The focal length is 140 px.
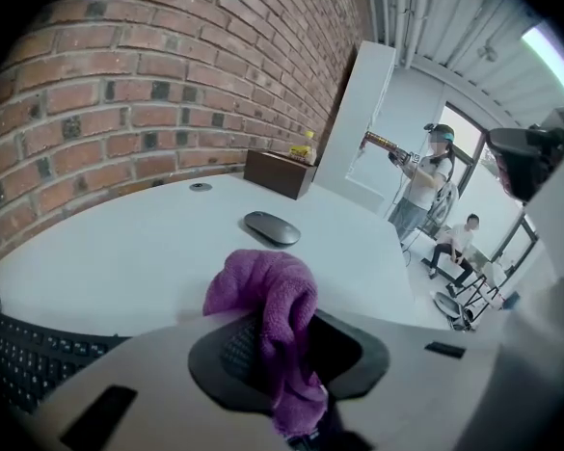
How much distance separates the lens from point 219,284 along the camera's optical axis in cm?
9.9

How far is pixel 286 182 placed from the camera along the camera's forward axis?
0.414 metres

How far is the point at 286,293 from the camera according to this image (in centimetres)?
8.4

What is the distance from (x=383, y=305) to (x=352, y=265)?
0.281 ft

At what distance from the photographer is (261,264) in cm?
10.2

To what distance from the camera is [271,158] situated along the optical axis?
0.405 m

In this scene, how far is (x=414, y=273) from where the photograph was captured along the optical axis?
5.122 feet

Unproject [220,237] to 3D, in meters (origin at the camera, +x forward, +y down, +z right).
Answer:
(0.218, 0.018, -0.097)

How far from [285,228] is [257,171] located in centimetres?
27.4

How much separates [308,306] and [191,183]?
1.352ft

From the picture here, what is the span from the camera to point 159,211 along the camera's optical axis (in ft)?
0.752

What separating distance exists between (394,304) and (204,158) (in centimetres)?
58.4

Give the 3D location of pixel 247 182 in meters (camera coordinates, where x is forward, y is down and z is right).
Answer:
(0.451, -0.138, -0.111)

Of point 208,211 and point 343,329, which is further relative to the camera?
point 208,211

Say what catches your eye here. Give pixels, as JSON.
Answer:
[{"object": "purple cloth", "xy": [268, 297]}]

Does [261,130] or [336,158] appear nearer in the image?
[261,130]

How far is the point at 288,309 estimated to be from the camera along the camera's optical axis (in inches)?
3.19

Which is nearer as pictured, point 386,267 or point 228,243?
point 228,243
